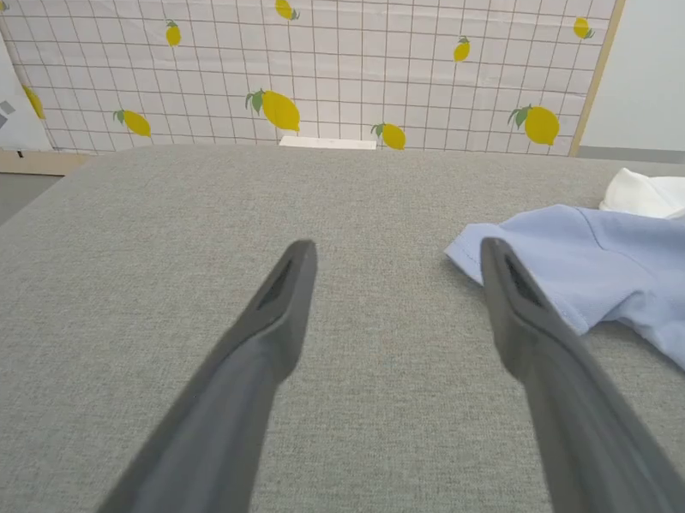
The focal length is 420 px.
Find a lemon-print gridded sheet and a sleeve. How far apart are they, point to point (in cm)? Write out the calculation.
Lemon-print gridded sheet: at (406, 38), depth ≈ 84.2 cm
Sleeve: at (597, 285), depth ≈ 24.6 cm
Offset across the image ≈ 41.3 cm
Depth offset = 84.2 - 24.6 = 59.6 cm
Distance = sqrt(offset across the image^2 + depth offset^2) = sqrt(41.3^2 + 59.6^2) = 72.5 cm
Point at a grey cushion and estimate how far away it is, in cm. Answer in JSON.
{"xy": [7, 392], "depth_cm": 21.0}
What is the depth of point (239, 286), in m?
0.27
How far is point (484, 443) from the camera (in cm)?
19.6
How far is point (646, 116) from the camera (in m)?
1.10
